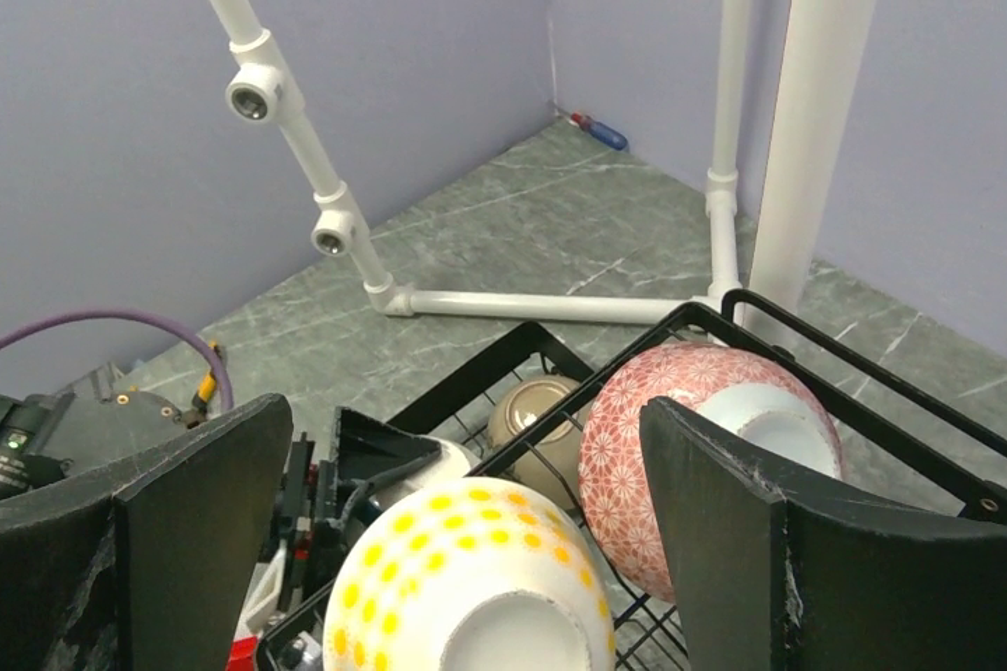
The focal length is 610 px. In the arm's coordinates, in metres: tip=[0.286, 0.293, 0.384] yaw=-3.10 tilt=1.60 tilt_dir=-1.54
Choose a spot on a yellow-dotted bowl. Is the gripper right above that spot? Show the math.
Yellow-dotted bowl: pixel (466, 590)
Spot straight below the gripper: (522, 550)
Offset right in the image ≈ -0.019 m
Offset up in the image ≈ -0.016 m
Image right, in the arm's axes = (cos(yaw), sin(yaw)) = (cos(-3.10), sin(-3.10)) = (-0.999, -0.042)
Image up, in the arm's axes = (-sin(yaw), cos(yaw)) = (0.042, -0.999)
Move = offset right * image right + offset up * image up = -0.019 * (-0.999, -0.042) + (-0.016) * (0.042, -0.999) = (0.018, 0.017) m
Target = tip + move = (0.286, 0.293) + (0.018, 0.017) = (0.304, 0.310) m
Length of the move = sqrt(0.018^2 + 0.017^2) = 0.025 m
Lined up (within 0.02 m)? 0.025 >= 0.02, so no
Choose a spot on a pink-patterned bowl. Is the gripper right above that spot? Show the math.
Pink-patterned bowl: pixel (718, 378)
Spot straight below the gripper: (522, 550)
Offset right in the image ≈ 0.081 m
Offset up in the image ≈ 0.061 m
Image right, in the arm's axes = (cos(yaw), sin(yaw)) = (cos(-3.10), sin(-3.10)) = (-0.999, -0.042)
Image up, in the arm's axes = (-sin(yaw), cos(yaw)) = (0.042, -0.999)
Move = offset right * image right + offset up * image up = 0.081 * (-0.999, -0.042) + 0.061 * (0.042, -0.999) = (-0.078, -0.064) m
Target = tip + move = (0.286, 0.293) + (-0.078, -0.064) = (0.208, 0.229) m
Length of the move = sqrt((-0.078)^2 + (-0.064)^2) = 0.101 m
Lined up (within 0.02 m)? 0.101 >= 0.02, so no
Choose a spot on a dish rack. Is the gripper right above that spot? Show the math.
Dish rack: pixel (445, 413)
Spot straight below the gripper: (522, 550)
Offset right in the image ≈ -0.102 m
Offset up in the image ≈ 0.235 m
Image right, in the arm's axes = (cos(yaw), sin(yaw)) = (cos(-3.10), sin(-3.10)) = (-0.999, -0.042)
Image up, in the arm's axes = (-sin(yaw), cos(yaw)) = (0.042, -0.999)
Move = offset right * image right + offset up * image up = -0.102 * (-0.999, -0.042) + 0.235 * (0.042, -0.999) = (0.112, -0.230) m
Target = tip + move = (0.286, 0.293) + (0.112, -0.230) = (0.398, 0.063) m
Length of the move = sqrt(0.112^2 + (-0.230)^2) = 0.256 m
Lined up (within 0.02 m)? 0.256 >= 0.02, so no
